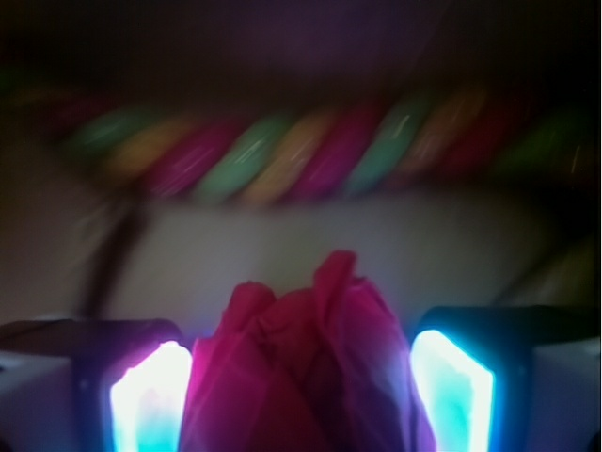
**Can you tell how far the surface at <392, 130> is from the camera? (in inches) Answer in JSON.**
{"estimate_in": 3.1}

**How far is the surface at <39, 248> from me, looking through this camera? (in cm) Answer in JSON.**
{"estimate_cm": 8.6}

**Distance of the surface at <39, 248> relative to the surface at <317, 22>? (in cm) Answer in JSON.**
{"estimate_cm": 9.7}

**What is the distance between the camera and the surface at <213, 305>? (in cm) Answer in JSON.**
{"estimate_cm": 8.8}

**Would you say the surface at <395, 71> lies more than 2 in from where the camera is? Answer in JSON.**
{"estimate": true}

